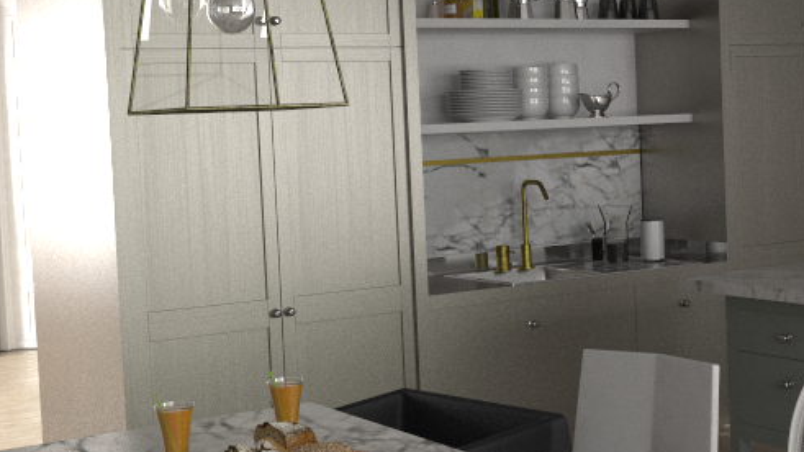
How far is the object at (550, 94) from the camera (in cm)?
567.6
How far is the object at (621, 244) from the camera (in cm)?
575.2
